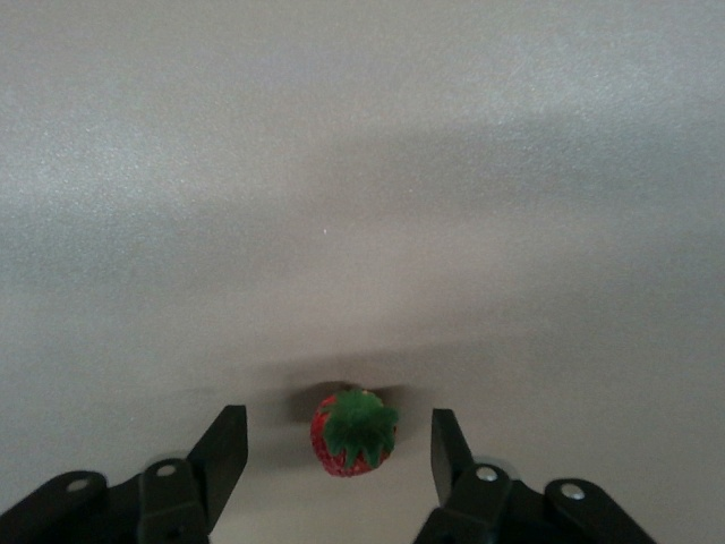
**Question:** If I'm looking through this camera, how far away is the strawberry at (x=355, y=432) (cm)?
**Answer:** 15.4

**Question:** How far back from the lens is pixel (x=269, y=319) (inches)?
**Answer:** 6.5

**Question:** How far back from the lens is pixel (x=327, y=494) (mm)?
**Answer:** 183

